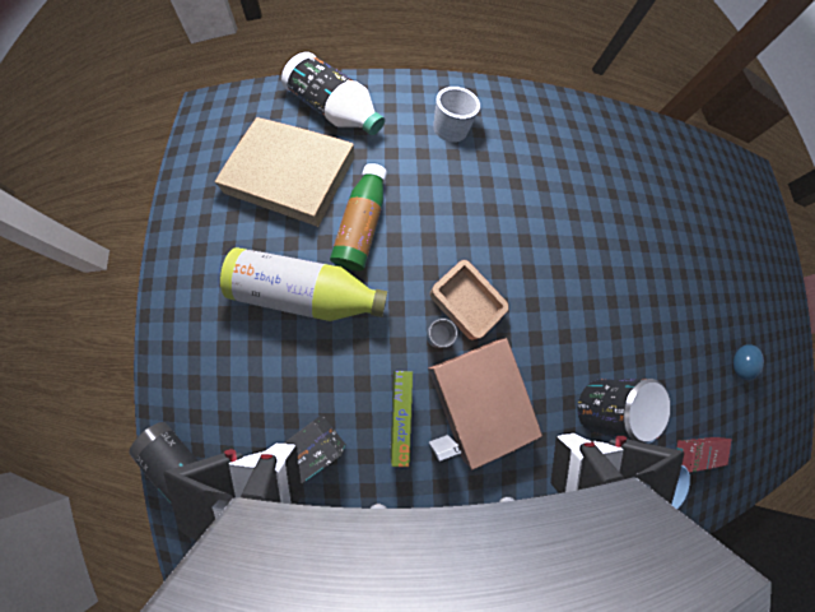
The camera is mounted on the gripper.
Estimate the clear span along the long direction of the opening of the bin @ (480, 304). about 6.8 cm
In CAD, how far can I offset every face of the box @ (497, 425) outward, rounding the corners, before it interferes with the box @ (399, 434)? about 2.3 cm
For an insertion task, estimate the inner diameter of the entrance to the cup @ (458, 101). about 5.2 cm
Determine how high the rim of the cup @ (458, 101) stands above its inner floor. about 5.9 cm
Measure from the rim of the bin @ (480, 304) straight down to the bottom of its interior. about 2.0 cm
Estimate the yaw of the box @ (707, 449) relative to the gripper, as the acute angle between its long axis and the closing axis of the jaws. about 9°
